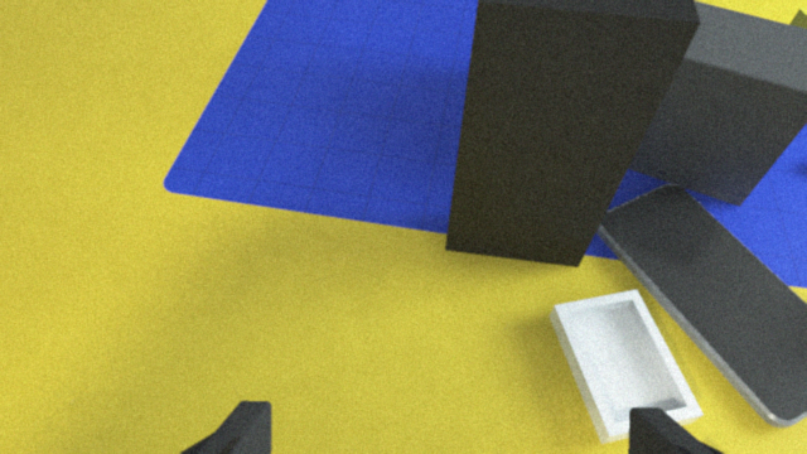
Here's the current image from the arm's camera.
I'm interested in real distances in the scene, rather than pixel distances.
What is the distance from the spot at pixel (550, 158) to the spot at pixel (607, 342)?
11.2 cm
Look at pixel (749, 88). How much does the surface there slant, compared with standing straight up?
0 deg
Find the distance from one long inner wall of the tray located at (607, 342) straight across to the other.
4.0 cm
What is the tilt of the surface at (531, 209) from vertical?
0 deg
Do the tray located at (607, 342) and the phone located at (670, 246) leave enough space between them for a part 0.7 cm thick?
yes
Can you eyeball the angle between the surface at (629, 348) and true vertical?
90 deg
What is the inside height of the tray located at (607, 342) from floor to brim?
0.8 cm
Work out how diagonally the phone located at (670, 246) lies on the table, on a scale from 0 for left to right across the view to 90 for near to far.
62 deg
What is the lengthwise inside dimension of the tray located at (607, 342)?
6.2 cm
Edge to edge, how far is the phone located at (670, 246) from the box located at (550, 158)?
1.2 cm
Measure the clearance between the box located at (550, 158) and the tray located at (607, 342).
2.7 cm
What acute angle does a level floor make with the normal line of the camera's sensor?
54 deg
